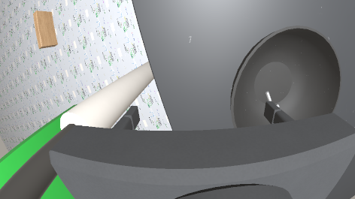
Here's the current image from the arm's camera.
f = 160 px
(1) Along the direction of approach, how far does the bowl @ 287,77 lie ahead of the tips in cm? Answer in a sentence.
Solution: The bowl @ 287,77 lies ahead of the gripper tips, along the gripper axis, by 10.4 cm.
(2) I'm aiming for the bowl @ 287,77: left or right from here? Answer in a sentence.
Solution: With respect to the fingers, the bowl @ 287,77 is located on the right.
